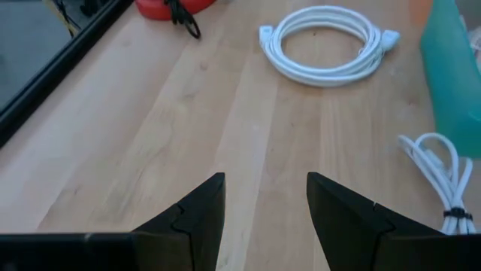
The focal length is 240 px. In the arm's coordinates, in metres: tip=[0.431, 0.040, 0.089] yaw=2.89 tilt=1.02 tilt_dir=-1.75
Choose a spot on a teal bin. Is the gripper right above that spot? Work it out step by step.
Teal bin: at (453, 76)
Spot straight below the gripper: (271, 240)
Error right in the image ~ 0.158 m
Error up in the image ~ 0.108 m
Image right, in the arm's axes = (cos(yaw), sin(yaw)) = (cos(2.89), sin(2.89)) = (-0.969, 0.249)
Image up, in the arm's axes = (-sin(yaw), cos(yaw)) = (-0.249, -0.969)
Move = error right * image right + error up * image up = 0.158 * (-0.969, 0.249) + 0.108 * (-0.249, -0.969) = (-0.180, -0.065) m
New position = tip + move = (0.431, 0.040) + (-0.180, -0.065) = (0.251, -0.025) m
Distance to move = sqrt((-0.180)**2 + (-0.065)**2) = 0.191 m
Lined up (within 0.02 m)? 0.191 >= 0.02, so no
